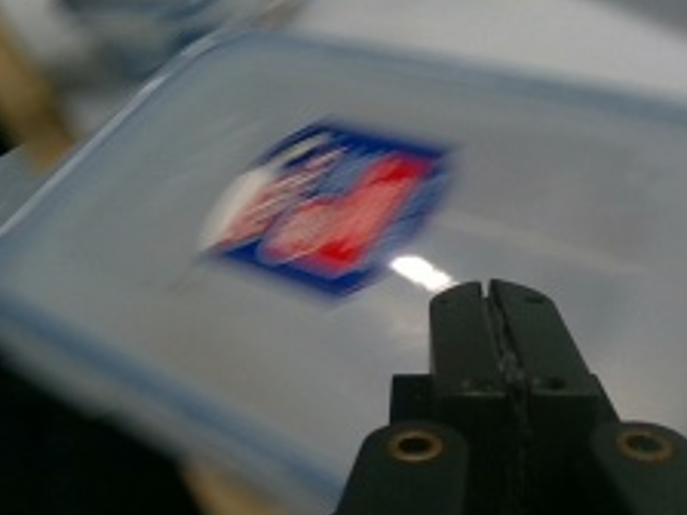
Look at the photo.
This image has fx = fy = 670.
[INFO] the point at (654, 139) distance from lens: 24.4 cm
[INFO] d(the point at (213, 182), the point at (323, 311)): 9.1 cm
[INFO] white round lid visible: no
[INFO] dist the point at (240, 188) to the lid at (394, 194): 6.7 cm
